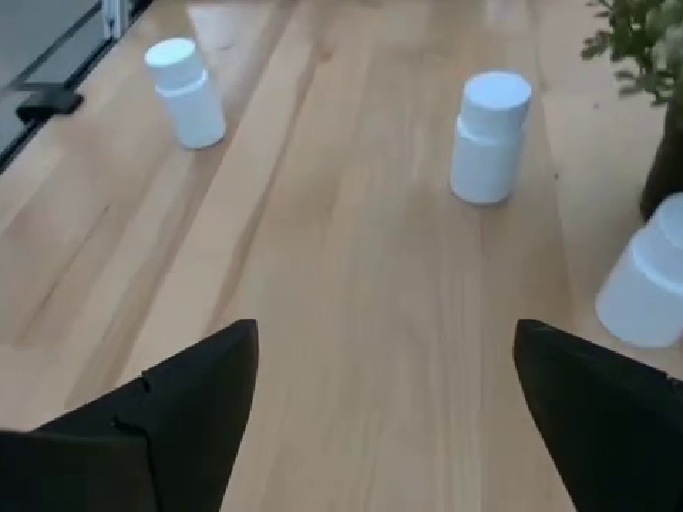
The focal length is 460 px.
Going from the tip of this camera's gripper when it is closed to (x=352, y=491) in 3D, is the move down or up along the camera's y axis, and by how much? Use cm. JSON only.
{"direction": "down", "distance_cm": 8.3}

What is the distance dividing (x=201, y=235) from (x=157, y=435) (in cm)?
25.4

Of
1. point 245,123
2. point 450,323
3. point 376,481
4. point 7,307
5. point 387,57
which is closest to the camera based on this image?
point 376,481

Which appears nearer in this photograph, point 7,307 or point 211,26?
point 7,307

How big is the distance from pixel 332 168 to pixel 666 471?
286 mm

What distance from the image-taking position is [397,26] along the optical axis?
446mm

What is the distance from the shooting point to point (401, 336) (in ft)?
0.798

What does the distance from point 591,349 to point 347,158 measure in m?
0.266

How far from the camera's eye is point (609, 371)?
76 mm

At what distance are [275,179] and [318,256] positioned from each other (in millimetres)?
78

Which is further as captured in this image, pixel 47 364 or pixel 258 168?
pixel 258 168

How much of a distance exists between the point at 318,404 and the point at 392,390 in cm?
3.7

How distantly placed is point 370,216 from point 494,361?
0.387 ft

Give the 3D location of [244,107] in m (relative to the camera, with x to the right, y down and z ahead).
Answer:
(-0.082, -0.124, 0.388)

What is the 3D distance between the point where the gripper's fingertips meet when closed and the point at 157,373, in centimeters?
5.2

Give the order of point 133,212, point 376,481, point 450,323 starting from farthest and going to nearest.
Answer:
point 133,212, point 450,323, point 376,481

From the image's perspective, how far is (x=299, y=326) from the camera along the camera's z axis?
25.4 cm

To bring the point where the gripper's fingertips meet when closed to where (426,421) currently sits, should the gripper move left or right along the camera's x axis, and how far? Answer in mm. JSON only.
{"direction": "right", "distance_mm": 29}

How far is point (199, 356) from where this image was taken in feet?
0.274

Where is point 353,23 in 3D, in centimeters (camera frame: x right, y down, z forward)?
(1.2, -23.0, 45.9)

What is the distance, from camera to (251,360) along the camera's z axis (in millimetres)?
101

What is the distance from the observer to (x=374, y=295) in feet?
0.856

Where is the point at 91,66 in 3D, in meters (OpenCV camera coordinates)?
(-0.253, -0.192, 0.466)

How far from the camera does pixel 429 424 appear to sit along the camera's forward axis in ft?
0.702

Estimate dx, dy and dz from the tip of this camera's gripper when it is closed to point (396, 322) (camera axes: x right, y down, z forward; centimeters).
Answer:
(1.9, 1.6, 13.9)

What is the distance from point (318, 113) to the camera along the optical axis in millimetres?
373
